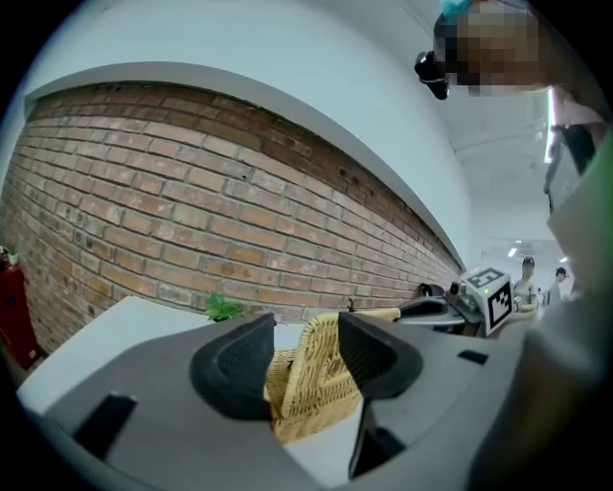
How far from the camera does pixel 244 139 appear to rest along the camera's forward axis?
382 mm

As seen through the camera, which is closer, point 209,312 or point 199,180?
point 209,312

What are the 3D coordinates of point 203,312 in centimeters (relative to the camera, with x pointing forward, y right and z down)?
(35.6, -31.0, 20.3)

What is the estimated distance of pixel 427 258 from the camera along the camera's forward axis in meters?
0.99

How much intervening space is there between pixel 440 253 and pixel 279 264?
159.5 cm

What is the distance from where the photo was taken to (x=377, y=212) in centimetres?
65.6

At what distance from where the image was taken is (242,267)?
1.340 feet

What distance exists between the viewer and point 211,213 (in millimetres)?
362

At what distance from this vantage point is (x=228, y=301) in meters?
0.39

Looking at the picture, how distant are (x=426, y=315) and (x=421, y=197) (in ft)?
2.28

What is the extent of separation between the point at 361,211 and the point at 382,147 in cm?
27.7

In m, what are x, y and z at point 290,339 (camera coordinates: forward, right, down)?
(0.398, -0.050, 0.291)

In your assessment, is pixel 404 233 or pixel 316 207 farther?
pixel 404 233

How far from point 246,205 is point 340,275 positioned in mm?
433

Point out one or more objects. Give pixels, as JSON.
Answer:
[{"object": "box lid", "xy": [320, 368]}]

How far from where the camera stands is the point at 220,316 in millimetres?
299

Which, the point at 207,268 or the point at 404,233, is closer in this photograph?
the point at 207,268

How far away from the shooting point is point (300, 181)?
18.66 inches
